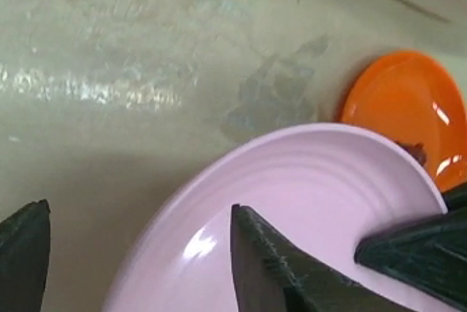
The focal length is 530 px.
1. To get the pink plate located at [330, 183] centred in the shot as soon as possible, should the camera turn right or left?
right
2. To push the orange plate located at [406, 97] off the nearer of the photo's left and right edges, which side of it do I poke, right or left?
left
